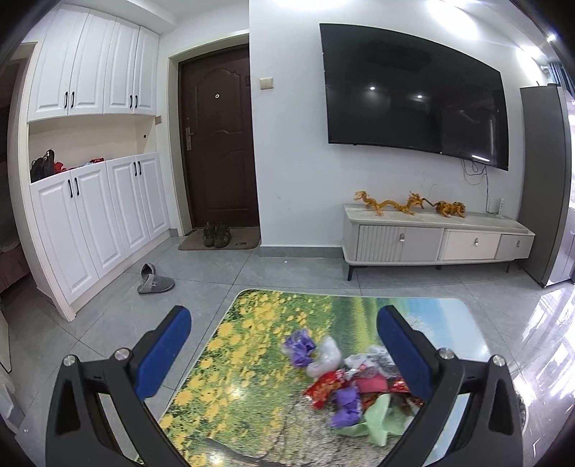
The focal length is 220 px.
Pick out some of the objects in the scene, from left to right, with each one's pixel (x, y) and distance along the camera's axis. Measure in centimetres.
1. gray slipper: [147, 269], 141.5 cm
2. gray slipper: [153, 283], 125.3 cm
3. dark shoe: [209, 232], 192.2 cm
4. dark shoe: [222, 235], 190.3 cm
5. brown doormat: [248, 237], 201.3 cm
6. purple plastic wrapper: [298, 346], 33.3 cm
7. red snack wrapper: [318, 393], 25.7 cm
8. white plastic bag: [329, 358], 30.7 cm
9. purple plastic wrapper: [348, 398], 23.3 cm
10. red snack wrapper: [398, 384], 23.8 cm
11. golden dragon figurine: [414, 199], 123.0 cm
12. white tv cabinet: [426, 237], 114.4 cm
13. golden dragon figurine: [446, 209], 118.0 cm

